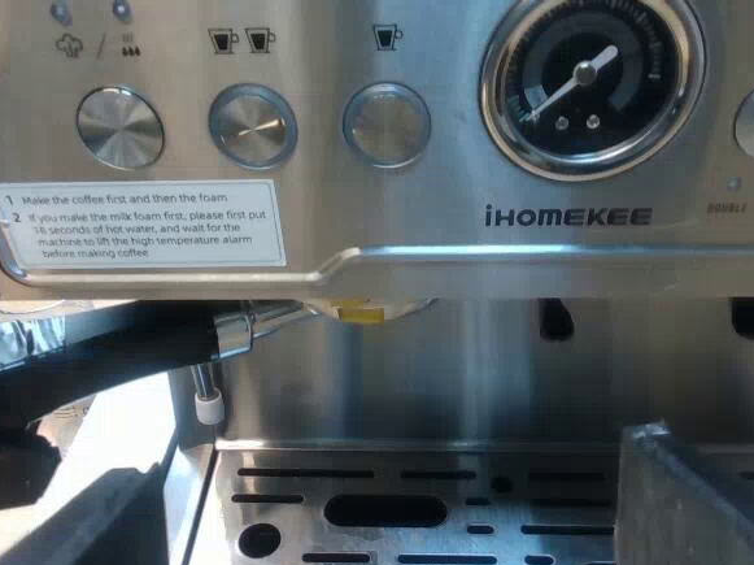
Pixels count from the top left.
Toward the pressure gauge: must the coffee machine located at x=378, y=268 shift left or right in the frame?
right
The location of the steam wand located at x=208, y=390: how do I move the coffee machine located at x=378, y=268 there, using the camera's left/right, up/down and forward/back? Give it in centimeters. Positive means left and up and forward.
[8.0, -4.5, 17.2]
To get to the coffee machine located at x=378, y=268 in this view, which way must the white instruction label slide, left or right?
right
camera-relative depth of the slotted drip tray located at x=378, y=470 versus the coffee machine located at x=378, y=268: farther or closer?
farther
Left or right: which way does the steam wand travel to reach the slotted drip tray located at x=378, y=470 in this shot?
right
